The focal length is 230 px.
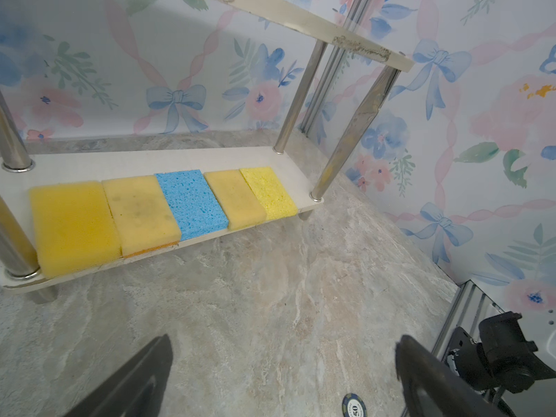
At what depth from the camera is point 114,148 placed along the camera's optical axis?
49.7 cm

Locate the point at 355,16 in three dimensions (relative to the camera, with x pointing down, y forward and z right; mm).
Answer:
(-547, 722, 238)

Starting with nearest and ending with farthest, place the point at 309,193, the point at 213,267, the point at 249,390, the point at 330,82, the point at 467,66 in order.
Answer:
the point at 249,390 < the point at 213,267 < the point at 309,193 < the point at 467,66 < the point at 330,82

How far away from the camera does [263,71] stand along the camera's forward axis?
685 mm

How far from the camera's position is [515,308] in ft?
1.956

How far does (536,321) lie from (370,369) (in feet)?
0.831

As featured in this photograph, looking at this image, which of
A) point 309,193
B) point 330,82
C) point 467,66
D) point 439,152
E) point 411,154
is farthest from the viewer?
point 330,82

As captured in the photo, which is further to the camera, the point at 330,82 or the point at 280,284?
the point at 330,82

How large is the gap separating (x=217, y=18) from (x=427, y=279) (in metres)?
0.771

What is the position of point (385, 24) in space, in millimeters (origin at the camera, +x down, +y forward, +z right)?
(-501, 687, 314)

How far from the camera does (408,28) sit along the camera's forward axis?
64.6 cm

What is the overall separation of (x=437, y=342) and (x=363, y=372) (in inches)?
8.37

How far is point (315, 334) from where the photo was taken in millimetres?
391

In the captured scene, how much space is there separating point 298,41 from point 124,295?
724 millimetres

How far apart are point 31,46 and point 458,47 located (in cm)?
87.0

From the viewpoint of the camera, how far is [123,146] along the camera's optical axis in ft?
1.672

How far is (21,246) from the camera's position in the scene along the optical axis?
229 mm

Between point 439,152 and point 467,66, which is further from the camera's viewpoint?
point 439,152

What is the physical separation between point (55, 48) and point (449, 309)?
93.4 cm

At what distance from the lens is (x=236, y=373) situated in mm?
314

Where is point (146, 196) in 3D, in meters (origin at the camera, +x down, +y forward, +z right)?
(-0.016, 0.346, -0.191)

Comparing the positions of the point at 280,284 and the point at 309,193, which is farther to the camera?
the point at 309,193

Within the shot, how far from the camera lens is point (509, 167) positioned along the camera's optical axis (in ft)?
1.798
